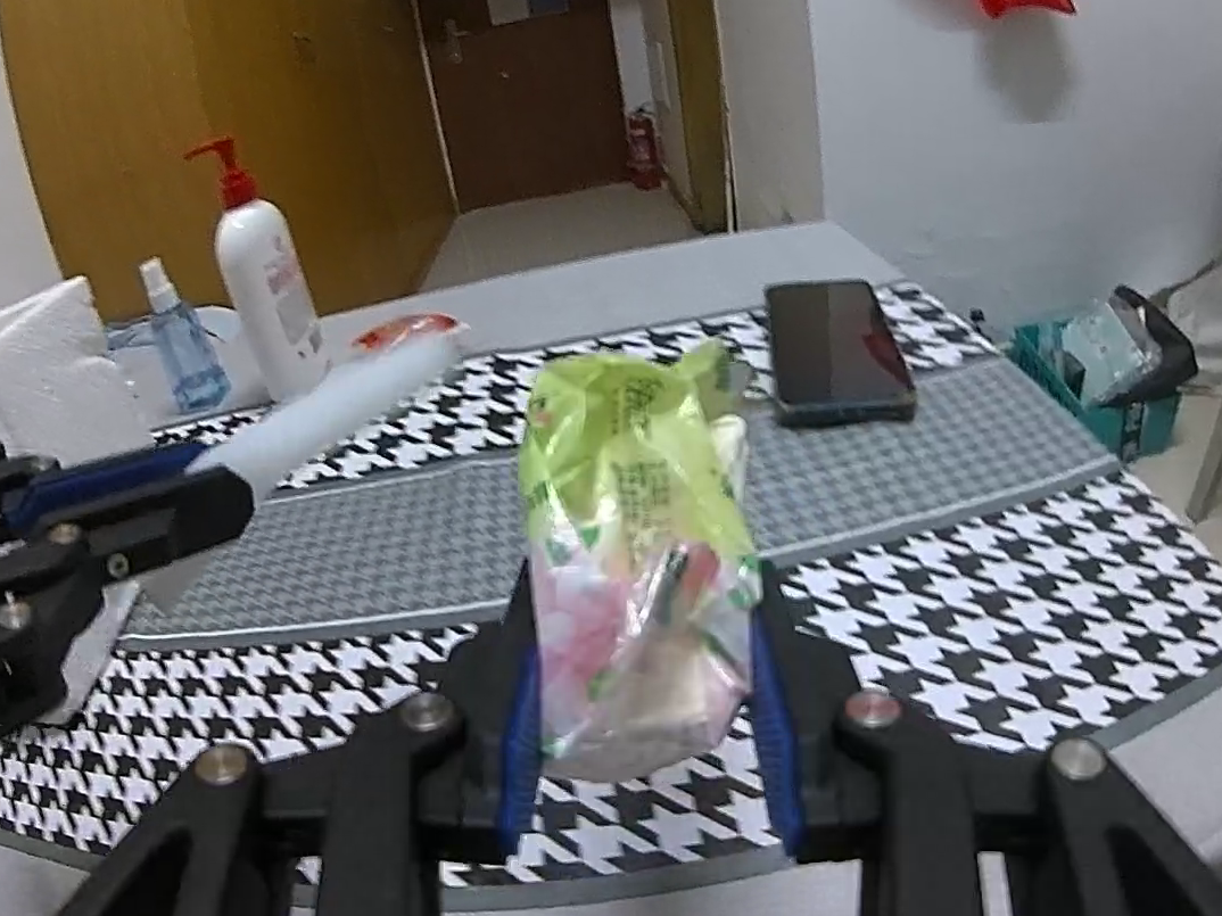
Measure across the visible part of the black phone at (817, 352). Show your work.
Physical size ≈ 7.6 cm
Edges: (771, 356), (898, 347)
Size in pixels = √((898 − 771)² + (356 − 347)²) = 127 px
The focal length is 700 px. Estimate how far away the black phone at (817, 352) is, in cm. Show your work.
Depth = focal length × physical size ÷ size in pixels = 700 × 7.6 ÷ 127 = 41.9 cm
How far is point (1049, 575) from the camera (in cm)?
24.5
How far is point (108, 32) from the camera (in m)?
1.046
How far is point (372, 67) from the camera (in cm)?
247.2
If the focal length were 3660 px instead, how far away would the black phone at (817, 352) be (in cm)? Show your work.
Depth = focal length × physical size ÷ size in pixels = 3660 × 7.6 ÷ 127 = 219.0 cm
